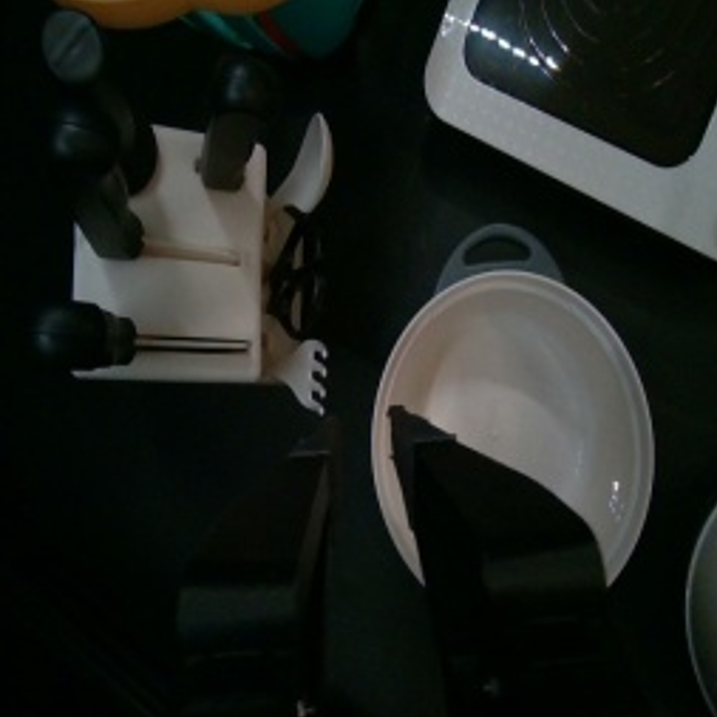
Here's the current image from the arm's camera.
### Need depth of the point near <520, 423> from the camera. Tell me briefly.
Roughly 242 mm.

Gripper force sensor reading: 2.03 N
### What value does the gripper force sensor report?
2.03 N

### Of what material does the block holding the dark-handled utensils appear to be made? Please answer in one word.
Plastic

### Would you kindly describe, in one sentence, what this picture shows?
The picture shows a dark gripper above a black surface holding a white oval bowl with a grey handle, a white block of dark-handled utensils, and part of a stove-like object.

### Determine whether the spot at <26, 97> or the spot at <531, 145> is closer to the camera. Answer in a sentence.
I'd say the spot at <531, 145>.

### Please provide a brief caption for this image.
Gripper above assorted kitchen items

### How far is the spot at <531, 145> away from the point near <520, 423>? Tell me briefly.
Best guess: 108 mm.

